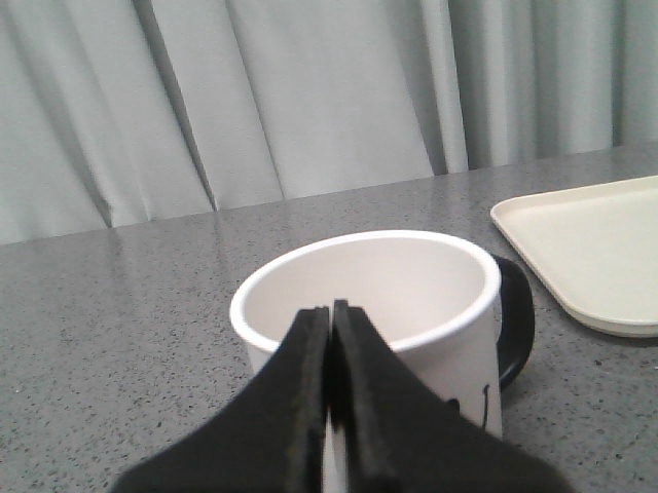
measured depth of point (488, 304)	153 mm.
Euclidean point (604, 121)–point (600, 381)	470 mm.
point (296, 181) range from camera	642 mm.
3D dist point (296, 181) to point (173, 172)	153 mm.
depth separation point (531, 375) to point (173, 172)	376 mm.
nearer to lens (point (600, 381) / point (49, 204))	Point (600, 381).
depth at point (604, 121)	612 mm.
